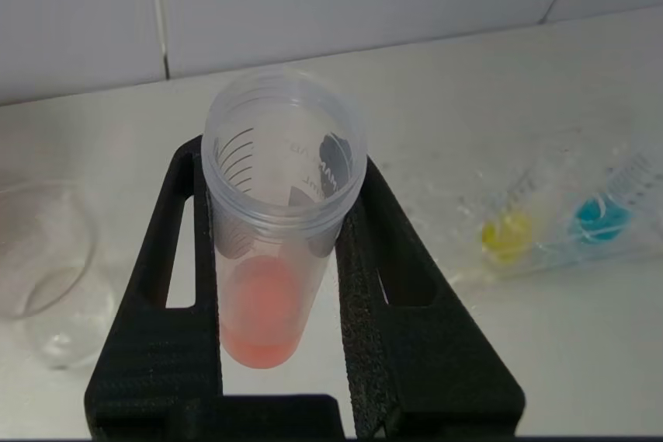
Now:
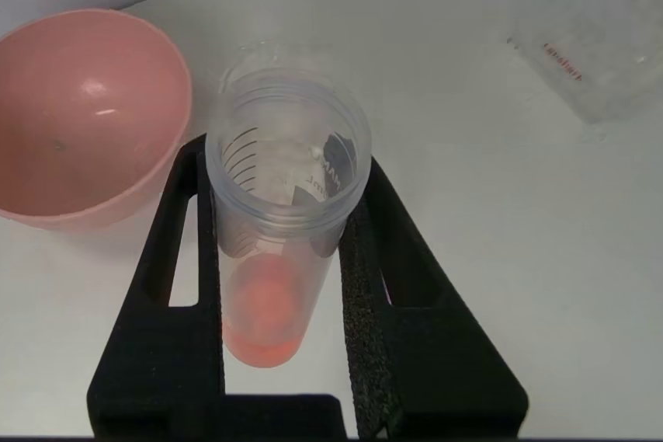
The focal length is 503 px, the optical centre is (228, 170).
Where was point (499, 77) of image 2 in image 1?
hidden
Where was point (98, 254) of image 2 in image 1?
out of view
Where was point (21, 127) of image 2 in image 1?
out of view
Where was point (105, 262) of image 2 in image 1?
out of view
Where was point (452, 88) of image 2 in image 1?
hidden
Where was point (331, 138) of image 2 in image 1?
on the gripper
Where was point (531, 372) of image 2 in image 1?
out of view
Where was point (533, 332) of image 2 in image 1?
out of view
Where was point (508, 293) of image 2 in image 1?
out of view
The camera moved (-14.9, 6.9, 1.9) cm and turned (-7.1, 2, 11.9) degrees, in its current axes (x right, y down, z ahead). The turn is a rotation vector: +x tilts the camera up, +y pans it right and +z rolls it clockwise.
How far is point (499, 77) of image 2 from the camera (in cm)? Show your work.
Match in image 1: hidden, so can't triangulate
Depth ≈ 36.8 cm
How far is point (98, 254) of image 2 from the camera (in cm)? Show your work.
Match in image 1: out of view, so can't triangulate
Depth ≈ 33.6 cm
